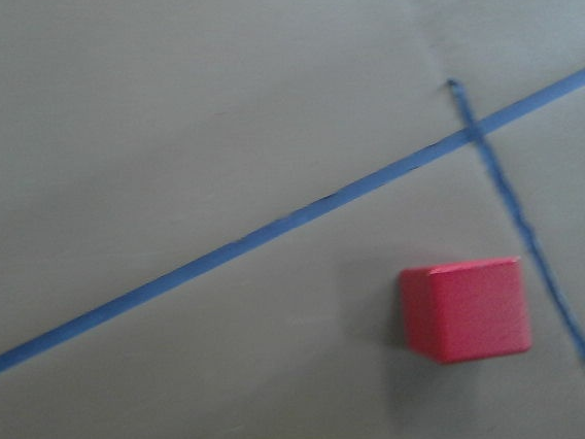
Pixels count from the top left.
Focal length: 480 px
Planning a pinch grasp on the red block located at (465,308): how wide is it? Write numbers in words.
Seven centimetres.

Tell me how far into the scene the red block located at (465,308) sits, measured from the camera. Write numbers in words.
Twenty-five centimetres.

